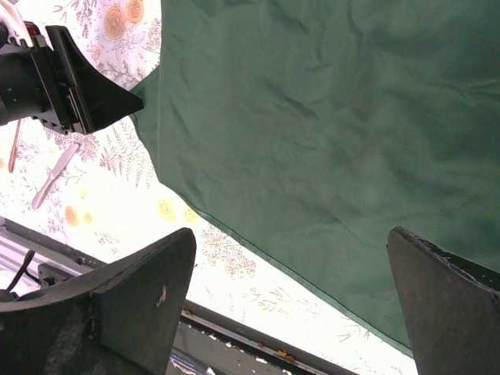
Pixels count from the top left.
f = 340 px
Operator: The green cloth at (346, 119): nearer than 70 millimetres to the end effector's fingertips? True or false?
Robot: False.
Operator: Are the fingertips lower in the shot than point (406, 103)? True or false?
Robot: True.
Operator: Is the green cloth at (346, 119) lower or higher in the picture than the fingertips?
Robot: Higher.
